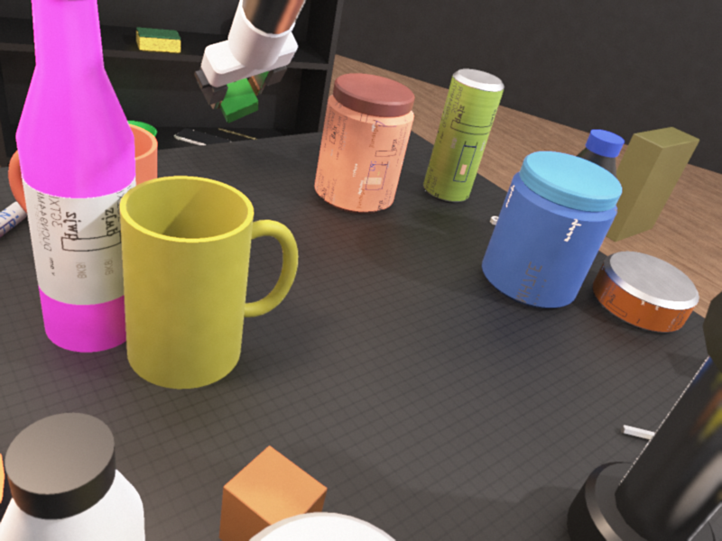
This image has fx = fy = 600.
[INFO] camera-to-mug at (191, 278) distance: 334 millimeters
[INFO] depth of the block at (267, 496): 283 millimeters
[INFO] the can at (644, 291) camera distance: 517 millimeters
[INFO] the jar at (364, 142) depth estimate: 559 millimeters
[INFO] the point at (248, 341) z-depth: 429 millimeters
